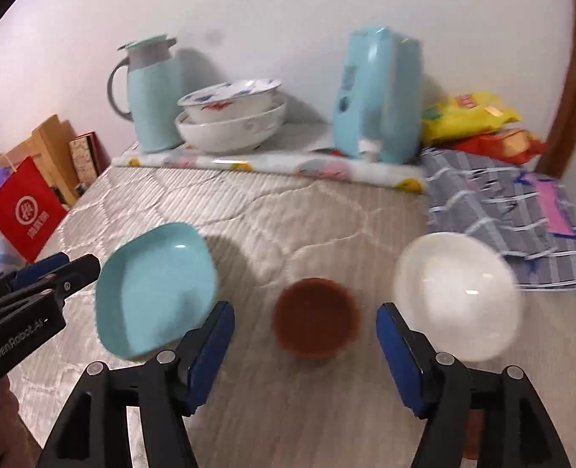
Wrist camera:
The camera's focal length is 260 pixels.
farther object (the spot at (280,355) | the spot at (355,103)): spot at (355,103)
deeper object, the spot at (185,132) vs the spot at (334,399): spot at (185,132)
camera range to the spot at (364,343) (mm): 211
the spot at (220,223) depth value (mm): 326
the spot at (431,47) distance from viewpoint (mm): 322
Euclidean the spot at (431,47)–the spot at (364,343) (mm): 486
